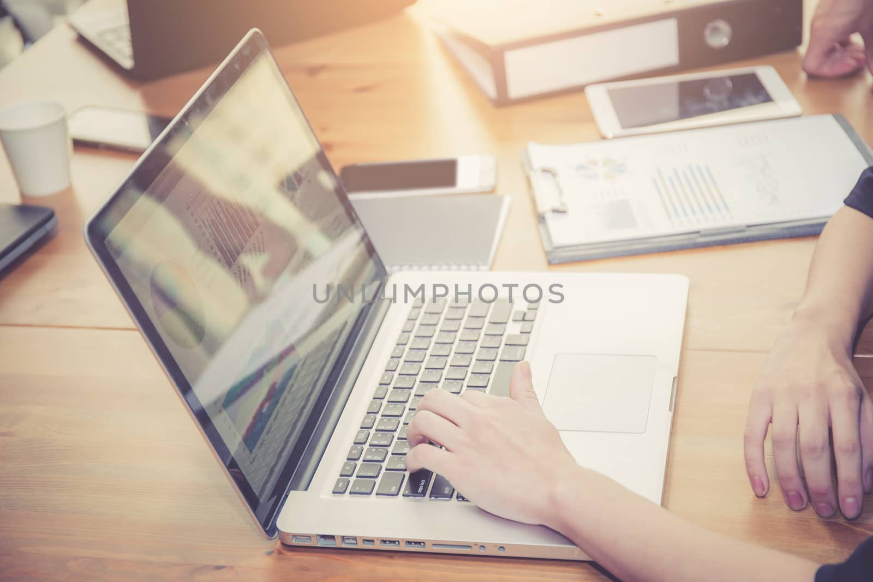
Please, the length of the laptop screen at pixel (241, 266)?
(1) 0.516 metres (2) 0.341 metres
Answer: 2
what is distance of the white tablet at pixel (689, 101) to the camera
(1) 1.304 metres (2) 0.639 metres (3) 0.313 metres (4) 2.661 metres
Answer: 1
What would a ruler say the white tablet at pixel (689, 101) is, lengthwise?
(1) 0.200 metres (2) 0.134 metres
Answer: 1
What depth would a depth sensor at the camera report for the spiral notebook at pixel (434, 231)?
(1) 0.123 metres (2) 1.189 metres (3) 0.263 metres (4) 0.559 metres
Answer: 2
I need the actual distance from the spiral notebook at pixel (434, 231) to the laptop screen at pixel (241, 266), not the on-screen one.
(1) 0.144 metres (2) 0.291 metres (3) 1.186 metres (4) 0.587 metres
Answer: 2
